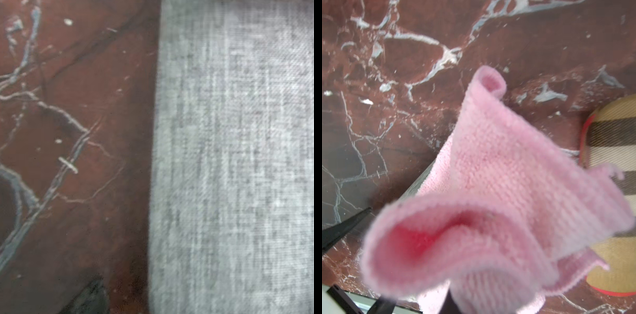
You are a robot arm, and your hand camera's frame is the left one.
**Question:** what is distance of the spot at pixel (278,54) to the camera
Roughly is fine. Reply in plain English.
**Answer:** Estimated at 7 centimetres.

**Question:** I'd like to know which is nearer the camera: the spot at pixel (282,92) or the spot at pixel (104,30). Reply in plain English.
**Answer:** The spot at pixel (282,92), by the look of it.

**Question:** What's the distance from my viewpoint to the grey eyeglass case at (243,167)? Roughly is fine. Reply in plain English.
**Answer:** Estimated at 7 centimetres.

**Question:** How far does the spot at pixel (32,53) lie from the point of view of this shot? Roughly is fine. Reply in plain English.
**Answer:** 13 centimetres from the camera.

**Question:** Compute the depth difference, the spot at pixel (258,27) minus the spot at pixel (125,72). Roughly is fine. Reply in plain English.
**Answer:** Close to -5 centimetres.

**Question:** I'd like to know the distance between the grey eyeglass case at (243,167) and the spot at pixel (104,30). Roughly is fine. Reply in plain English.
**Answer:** Estimated: 9 centimetres.

